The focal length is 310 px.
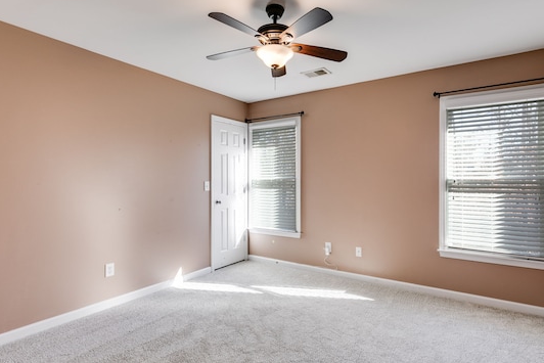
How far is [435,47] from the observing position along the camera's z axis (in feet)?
9.30

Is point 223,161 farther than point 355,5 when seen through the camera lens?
Yes

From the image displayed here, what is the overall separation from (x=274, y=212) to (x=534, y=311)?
126 inches

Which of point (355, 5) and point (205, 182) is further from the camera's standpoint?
point (205, 182)

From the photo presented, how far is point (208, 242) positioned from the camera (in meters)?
4.28

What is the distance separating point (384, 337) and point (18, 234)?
3.11m

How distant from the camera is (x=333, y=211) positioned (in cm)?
413

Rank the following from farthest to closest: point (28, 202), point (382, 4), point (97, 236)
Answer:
point (97, 236)
point (28, 202)
point (382, 4)

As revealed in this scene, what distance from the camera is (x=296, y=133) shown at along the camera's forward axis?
4.43m

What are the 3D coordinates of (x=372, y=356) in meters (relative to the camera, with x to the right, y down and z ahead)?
(0.74, 1.29, 2.22)

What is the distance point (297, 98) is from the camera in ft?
14.6

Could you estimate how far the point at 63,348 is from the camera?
94.6 inches

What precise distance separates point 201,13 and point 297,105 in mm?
2326

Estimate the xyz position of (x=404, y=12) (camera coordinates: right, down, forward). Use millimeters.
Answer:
(994, -1263, 2258)

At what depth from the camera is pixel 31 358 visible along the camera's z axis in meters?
2.27

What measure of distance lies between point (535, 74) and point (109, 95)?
4183 mm

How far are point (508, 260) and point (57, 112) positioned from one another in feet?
14.7

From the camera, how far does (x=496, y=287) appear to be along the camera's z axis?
3.01 metres

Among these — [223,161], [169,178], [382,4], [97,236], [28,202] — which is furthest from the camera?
[223,161]

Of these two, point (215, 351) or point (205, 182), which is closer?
point (215, 351)

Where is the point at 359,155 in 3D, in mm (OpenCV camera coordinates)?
(1131, -329, 3902)

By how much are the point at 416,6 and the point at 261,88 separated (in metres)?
2.33

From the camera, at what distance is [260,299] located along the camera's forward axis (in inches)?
131
